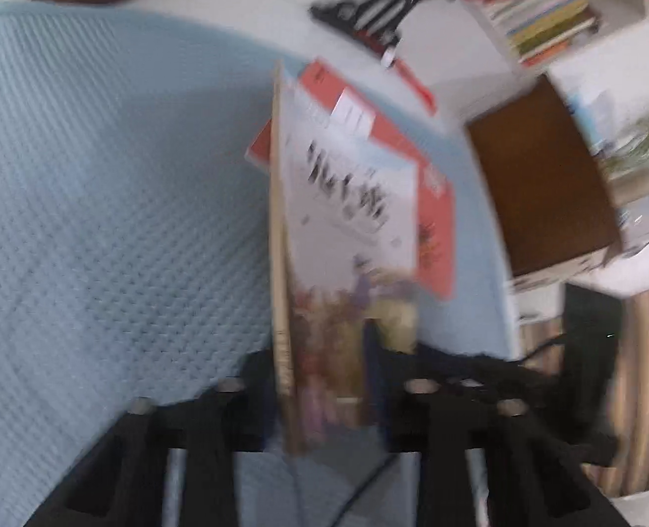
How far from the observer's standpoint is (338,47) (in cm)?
31.2

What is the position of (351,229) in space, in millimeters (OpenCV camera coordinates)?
(19, -24, 212)

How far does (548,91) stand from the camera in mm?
422

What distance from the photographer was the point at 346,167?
0.737 feet

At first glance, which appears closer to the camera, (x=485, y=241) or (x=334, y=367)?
(x=334, y=367)

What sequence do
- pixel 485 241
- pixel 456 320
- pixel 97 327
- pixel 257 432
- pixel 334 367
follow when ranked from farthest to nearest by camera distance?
pixel 485 241 → pixel 456 320 → pixel 334 367 → pixel 97 327 → pixel 257 432

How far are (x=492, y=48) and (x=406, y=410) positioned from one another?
57.7 centimetres

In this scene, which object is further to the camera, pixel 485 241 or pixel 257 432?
pixel 485 241

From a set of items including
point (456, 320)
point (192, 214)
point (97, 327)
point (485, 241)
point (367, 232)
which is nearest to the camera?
point (97, 327)

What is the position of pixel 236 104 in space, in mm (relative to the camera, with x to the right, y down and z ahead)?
(-61, -108, 181)

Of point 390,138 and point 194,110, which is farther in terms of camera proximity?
point 390,138

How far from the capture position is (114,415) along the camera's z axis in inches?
3.77

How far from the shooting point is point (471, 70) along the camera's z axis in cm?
43.0

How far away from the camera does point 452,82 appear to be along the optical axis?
0.468m

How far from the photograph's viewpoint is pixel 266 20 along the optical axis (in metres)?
0.245

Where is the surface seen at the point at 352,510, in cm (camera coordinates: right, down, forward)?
(1.8, 16.4, 15.2)

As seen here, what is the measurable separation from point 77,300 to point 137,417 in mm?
72

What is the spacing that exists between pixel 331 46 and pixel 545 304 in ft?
5.596

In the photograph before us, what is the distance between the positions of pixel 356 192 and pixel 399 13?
30.7 centimetres

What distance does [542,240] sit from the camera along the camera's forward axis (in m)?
0.458

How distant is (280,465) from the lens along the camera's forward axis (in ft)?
0.450

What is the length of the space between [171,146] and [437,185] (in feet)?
0.918

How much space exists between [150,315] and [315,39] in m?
0.339
